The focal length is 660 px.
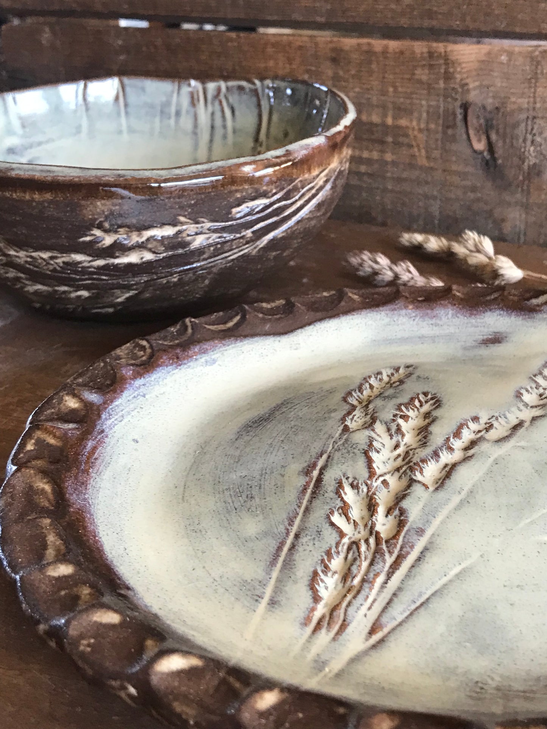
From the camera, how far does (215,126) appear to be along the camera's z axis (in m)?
0.76

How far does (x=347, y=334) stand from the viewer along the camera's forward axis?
48cm

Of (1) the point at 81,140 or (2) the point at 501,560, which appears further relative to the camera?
(1) the point at 81,140

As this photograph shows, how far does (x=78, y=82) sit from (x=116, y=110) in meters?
0.05

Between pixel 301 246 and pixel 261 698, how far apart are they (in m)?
0.40

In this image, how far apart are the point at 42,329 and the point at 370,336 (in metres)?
0.30

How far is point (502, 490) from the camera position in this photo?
33 cm

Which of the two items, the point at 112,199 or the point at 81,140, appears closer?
the point at 112,199

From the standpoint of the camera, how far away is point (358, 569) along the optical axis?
0.98 feet

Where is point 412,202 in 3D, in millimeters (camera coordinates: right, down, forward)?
(175, -203, 829)

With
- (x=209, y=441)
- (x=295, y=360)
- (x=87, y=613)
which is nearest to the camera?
(x=87, y=613)

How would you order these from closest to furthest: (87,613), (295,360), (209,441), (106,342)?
(87,613), (209,441), (295,360), (106,342)

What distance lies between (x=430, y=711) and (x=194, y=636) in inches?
3.7

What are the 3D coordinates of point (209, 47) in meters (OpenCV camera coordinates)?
(-0.08, -0.41, 0.86)

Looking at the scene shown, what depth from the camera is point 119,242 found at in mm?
458

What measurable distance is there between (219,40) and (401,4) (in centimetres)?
24

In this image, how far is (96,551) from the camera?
11.8 inches

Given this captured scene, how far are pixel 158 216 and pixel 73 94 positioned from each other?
0.38m

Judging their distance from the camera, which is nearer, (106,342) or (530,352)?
(530,352)

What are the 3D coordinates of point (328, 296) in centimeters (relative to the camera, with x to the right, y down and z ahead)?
(4, -5, 50)

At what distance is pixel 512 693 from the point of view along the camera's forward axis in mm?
246

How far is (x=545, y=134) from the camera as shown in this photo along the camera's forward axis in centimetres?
72

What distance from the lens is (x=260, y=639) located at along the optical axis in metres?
0.27
